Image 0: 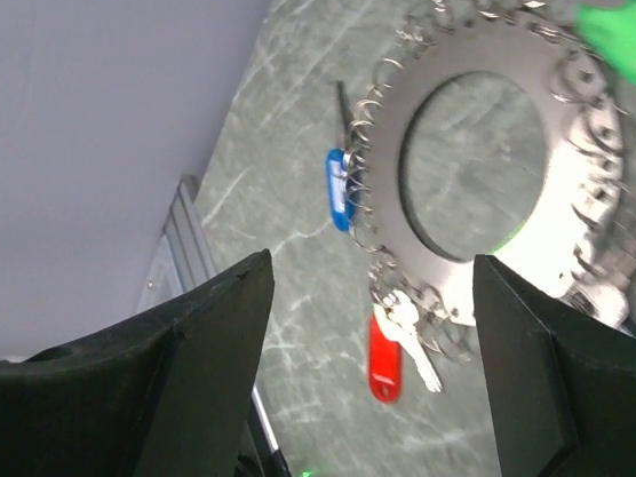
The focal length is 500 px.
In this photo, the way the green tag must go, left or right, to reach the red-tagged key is left.
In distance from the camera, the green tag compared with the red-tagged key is closer.
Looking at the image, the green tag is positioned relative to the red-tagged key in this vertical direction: up.
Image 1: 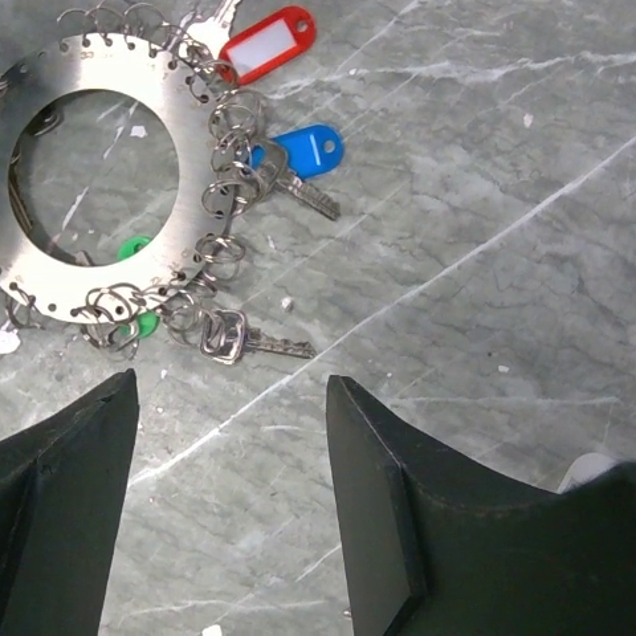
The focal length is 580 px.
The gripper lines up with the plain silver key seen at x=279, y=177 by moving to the right.
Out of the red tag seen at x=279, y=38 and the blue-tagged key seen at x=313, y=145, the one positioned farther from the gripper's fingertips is the red tag.
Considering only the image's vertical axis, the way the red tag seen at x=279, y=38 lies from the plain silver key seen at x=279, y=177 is up.
